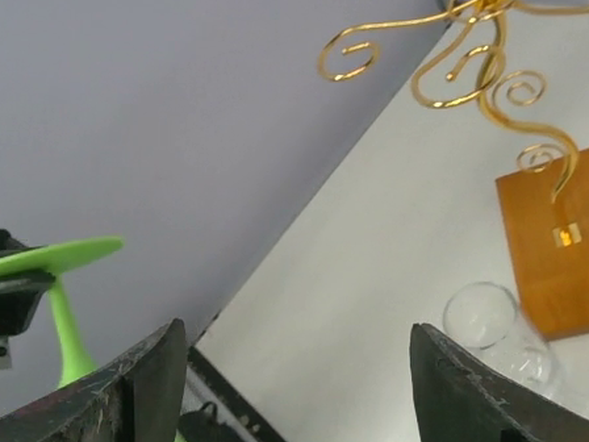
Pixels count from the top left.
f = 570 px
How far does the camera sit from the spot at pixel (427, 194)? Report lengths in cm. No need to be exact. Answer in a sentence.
The spot at pixel (427, 194) appears at a camera distance of 75 centimeters.
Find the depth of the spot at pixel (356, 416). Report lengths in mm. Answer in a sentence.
The camera sees the spot at pixel (356, 416) at a depth of 618 millimeters.
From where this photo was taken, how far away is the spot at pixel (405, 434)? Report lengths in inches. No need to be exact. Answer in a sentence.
The camera sees the spot at pixel (405, 434) at a depth of 23 inches.
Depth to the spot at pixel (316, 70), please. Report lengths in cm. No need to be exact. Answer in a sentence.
The camera is separated from the spot at pixel (316, 70) by 88 centimeters.
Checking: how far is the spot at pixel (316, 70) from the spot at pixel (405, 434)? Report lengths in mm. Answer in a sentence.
The actual distance between the spot at pixel (316, 70) and the spot at pixel (405, 434) is close to 549 millimeters.
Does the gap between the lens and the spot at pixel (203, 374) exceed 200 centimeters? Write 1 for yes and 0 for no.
0
